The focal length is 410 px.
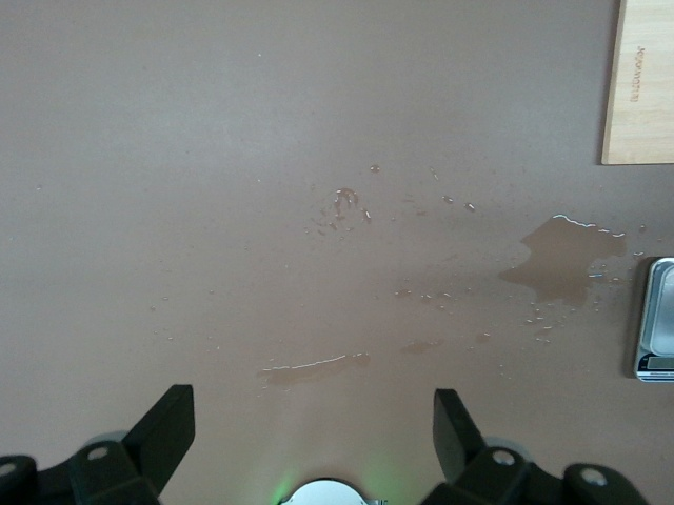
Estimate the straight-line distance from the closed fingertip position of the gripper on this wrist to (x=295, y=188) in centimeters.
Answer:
48.2

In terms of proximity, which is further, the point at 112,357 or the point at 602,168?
the point at 112,357

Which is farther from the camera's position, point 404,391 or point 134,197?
point 404,391

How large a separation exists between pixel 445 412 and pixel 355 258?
506mm

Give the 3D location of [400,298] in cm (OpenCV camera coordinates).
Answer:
(9.6, 6.5, 64.8)

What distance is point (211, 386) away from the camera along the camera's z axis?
2.280 feet

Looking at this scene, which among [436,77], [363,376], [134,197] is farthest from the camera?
[363,376]

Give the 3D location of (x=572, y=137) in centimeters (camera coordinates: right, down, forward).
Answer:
(33.5, -17.3, 58.4)

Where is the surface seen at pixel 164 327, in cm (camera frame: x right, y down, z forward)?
(-29.0, 11.7, 67.3)

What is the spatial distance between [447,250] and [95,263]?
1.833 ft

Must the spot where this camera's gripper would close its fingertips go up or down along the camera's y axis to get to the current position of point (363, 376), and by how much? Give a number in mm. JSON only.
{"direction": "down", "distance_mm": 137}

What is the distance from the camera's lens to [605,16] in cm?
54.8

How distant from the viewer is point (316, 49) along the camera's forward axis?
0.569m

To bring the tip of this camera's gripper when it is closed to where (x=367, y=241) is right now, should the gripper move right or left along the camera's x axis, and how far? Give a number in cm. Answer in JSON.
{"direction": "right", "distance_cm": 5.1}

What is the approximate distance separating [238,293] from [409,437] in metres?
0.384

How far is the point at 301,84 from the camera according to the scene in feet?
1.903

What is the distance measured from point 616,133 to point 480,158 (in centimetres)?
19.1

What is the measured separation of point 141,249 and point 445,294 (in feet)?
1.596

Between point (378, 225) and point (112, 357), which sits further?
point (112, 357)

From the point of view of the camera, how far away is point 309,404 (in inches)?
27.42

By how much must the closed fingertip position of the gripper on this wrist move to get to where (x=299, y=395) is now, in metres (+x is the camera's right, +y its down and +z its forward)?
(-0.059, 0.173, 0.529)

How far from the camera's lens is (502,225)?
2.024 feet

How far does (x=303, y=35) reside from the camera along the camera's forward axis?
0.565 m

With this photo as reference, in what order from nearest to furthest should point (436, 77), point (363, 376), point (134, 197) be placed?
point (436, 77), point (134, 197), point (363, 376)

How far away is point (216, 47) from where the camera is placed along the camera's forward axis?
57.2cm

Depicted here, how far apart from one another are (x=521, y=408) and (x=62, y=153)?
841 mm

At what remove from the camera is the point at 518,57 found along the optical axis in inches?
22.17
